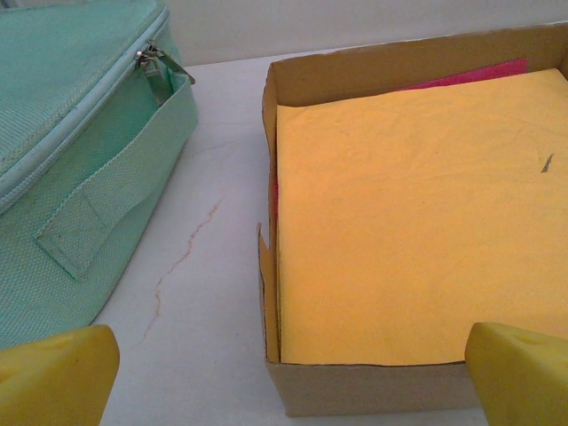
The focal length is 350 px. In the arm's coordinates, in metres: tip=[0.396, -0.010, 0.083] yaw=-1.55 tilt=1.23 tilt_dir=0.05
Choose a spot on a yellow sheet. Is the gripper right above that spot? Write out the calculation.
Yellow sheet: pixel (422, 216)
Going straight down, the gripper lands at: (296, 367)
Offset right in the image ≈ 0.065 m
Offset up in the image ≈ 0.083 m
Image right, in the arm's axes = (cos(yaw), sin(yaw)) = (cos(-1.55), sin(-1.55)) = (0.021, -1.000)
Image up, in the arm's axes = (-sin(yaw), cos(yaw)) = (1.000, 0.021)
Move = offset right × image right + offset up × image up = 0.065 × (0.021, -1.000) + 0.083 × (1.000, 0.021) = (0.084, -0.063) m
Goal = tip + move = (0.396, -0.010) + (0.084, -0.063) = (0.480, -0.073) m
Length of the move = √(0.084² + (-0.063)²) = 0.105 m
Lined up (within 0.02 m)? 0.105 ≥ 0.02, so no
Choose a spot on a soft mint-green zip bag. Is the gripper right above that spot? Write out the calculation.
Soft mint-green zip bag: pixel (99, 114)
Going straight down, the gripper lands at: (296, 367)
Offset right in the image ≈ -0.096 m
Offset up in the image ≈ 0.120 m
Image right, in the arm's axes = (cos(yaw), sin(yaw)) = (cos(-1.55), sin(-1.55)) = (0.021, -1.000)
Image up, in the arm's axes = (-sin(yaw), cos(yaw)) = (1.000, 0.021)
Move = offset right × image right + offset up × image up = -0.096 × (0.021, -1.000) + 0.120 × (1.000, 0.021) = (0.118, 0.099) m
Goal = tip + move = (0.396, -0.010) + (0.118, 0.099) = (0.514, 0.089) m
Length of the move = √(0.118² + 0.099²) = 0.154 m
Lined up (within 0.02 m)? 0.154 ≥ 0.02, so no
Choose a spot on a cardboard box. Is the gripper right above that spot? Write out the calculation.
Cardboard box: pixel (375, 70)
Going straight down, the gripper lands at: (296, 367)
Offset right in the image ≈ 0.062 m
Offset up in the image ≈ 0.203 m
Image right, in the arm's axes = (cos(yaw), sin(yaw)) = (cos(-1.55), sin(-1.55)) = (0.021, -1.000)
Image up, in the arm's axes = (-sin(yaw), cos(yaw)) = (1.000, 0.021)
Move = offset right × image right + offset up × image up = 0.062 × (0.021, -1.000) + 0.203 × (1.000, 0.021) = (0.204, -0.058) m
Goal = tip + move = (0.396, -0.010) + (0.204, -0.058) = (0.600, -0.068) m
Length of the move = √(0.204² + (-0.058)²) = 0.212 m
Lined up (within 0.02 m)? 0.212 ≥ 0.02, so no
